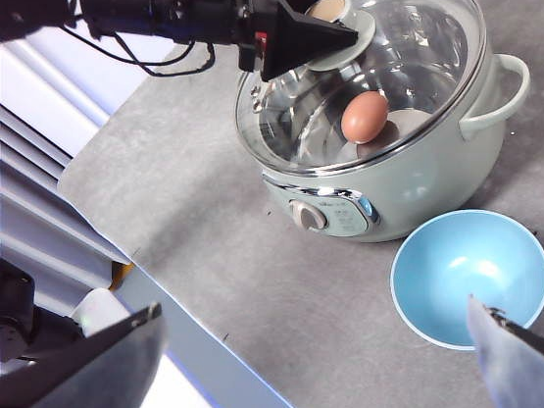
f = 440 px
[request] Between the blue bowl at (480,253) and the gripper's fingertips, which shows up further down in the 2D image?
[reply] the gripper's fingertips
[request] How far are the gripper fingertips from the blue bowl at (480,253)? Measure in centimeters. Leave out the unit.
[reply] 29.2
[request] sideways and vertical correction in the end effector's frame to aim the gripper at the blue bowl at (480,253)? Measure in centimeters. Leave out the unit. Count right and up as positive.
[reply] (+14.1, -8.8)
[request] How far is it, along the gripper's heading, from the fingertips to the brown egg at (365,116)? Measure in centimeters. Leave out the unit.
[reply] 33.5
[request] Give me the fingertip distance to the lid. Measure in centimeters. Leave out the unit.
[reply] 39.6
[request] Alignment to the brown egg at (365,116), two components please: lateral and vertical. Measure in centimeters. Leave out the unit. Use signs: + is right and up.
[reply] (+4.4, +1.9)
